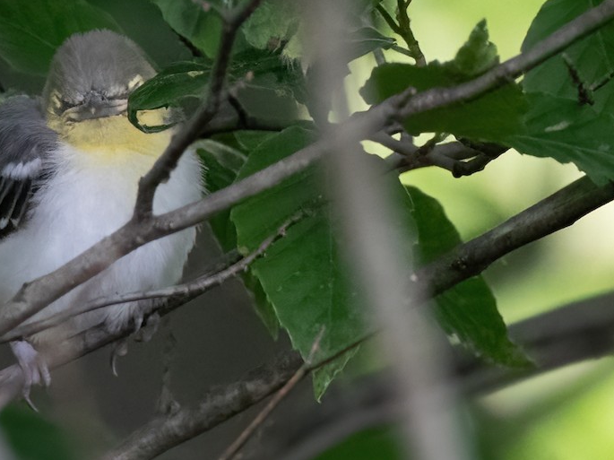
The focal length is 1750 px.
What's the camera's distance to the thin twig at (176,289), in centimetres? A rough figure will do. About 40 cm
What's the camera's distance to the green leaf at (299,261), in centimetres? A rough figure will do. About 40 cm
